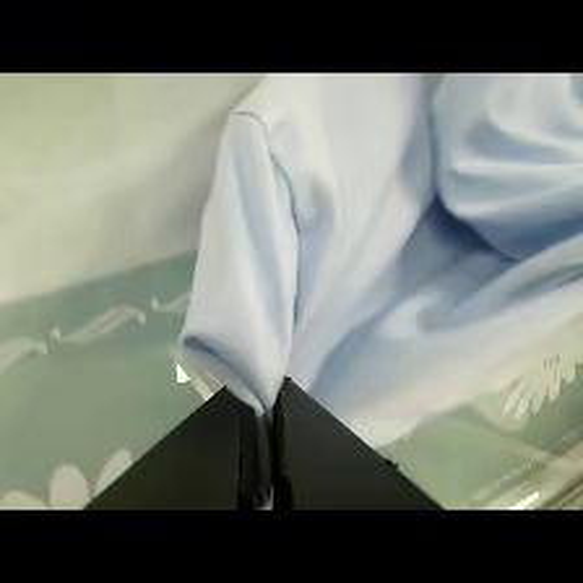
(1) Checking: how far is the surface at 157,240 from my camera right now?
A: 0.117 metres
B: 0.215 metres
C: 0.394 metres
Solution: B: 0.215 metres
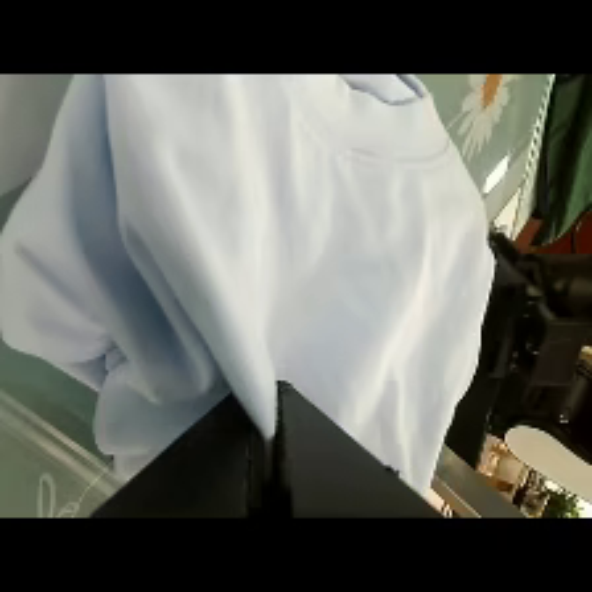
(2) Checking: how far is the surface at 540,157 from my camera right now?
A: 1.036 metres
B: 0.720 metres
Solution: B: 0.720 metres
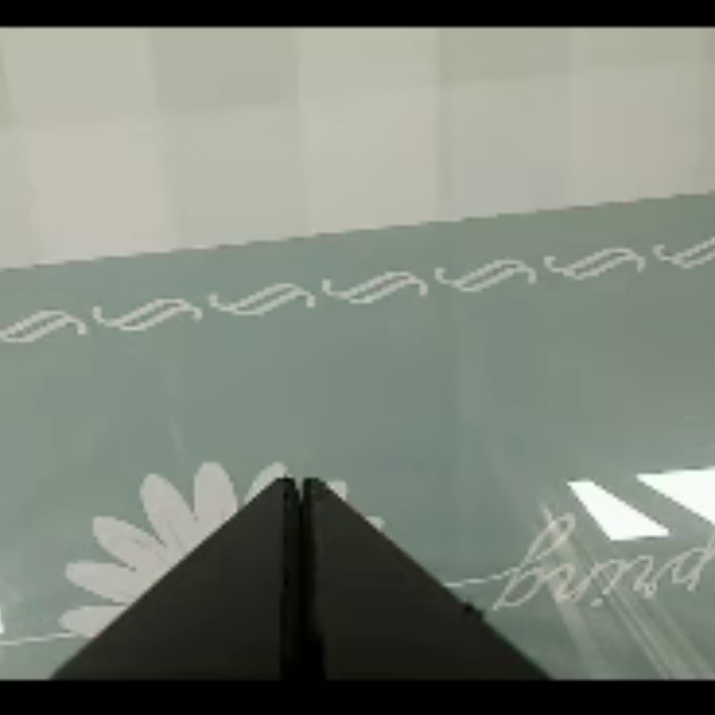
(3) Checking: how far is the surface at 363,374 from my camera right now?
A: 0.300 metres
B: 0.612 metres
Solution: A: 0.300 metres
